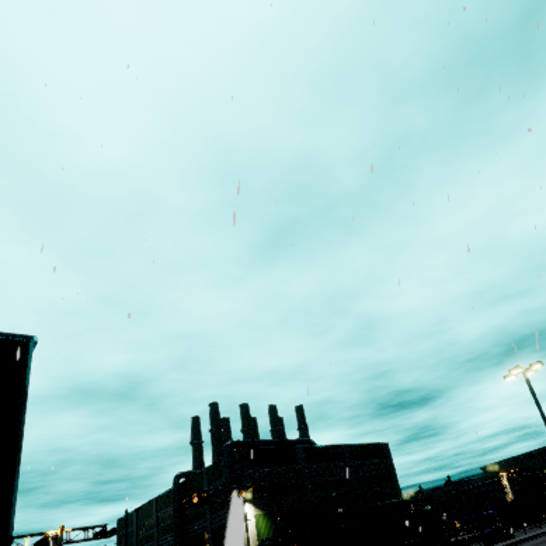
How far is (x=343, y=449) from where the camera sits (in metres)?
57.5

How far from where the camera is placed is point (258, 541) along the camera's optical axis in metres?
45.0

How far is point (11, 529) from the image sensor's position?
572 centimetres

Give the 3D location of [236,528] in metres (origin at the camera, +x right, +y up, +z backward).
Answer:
(-0.03, -0.25, -0.43)

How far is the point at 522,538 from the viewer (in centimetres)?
3890

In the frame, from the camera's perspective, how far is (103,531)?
37.3m

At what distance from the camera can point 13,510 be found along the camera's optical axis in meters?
5.84

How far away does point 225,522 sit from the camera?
49011 mm

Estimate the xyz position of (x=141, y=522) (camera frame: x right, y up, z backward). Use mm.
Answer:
(-19360, -38490, -68066)

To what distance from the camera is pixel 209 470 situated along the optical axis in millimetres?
54262

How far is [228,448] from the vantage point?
49.9m
